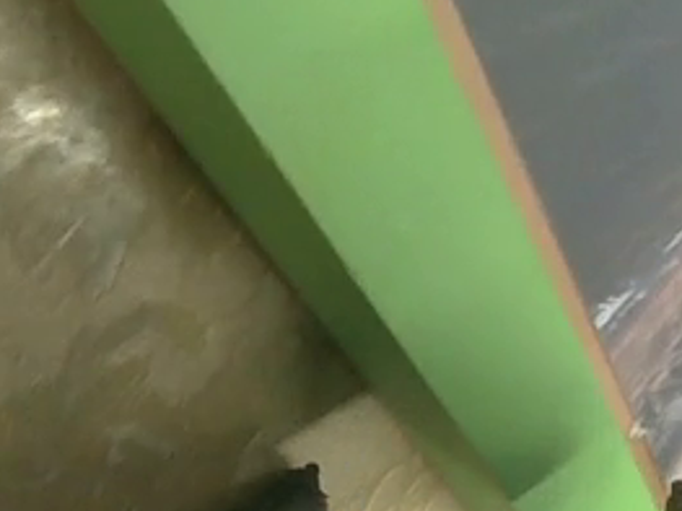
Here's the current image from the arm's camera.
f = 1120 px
How far from the camera would you say the spot at [566, 302] is? Report lengths in inches. Format: JSON
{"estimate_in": 6}

How far is the spot at [478, 9] from where the picture was taken? Report lengths in inches. Format: JSON
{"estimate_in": 5}

Checking: how far is the spot at [35, 45] from my camera right now? Report lengths in inches. Format: JSON
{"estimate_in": 4}

Estimate the true distance between the spot at [595, 45] and the spot at [102, 335]. Report lengths in inches. Format: JSON
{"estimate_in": 3}

Going by depth from the camera, is the spot at [462, 76] the nearer one relative to the spot at [595, 45]? Format: JSON
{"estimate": true}

How far is the spot at [478, 9] away from the spot at [35, 45]? Report lengths in inches. Format: JSON
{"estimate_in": 2}

What depth does the camera see the spot at [92, 252] at? Report lengths in inches. Format: JSON
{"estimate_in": 5}

Please report the distance between the lens and the spot at [102, 335]. Report lengths in inches. Format: JSON
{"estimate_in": 5}

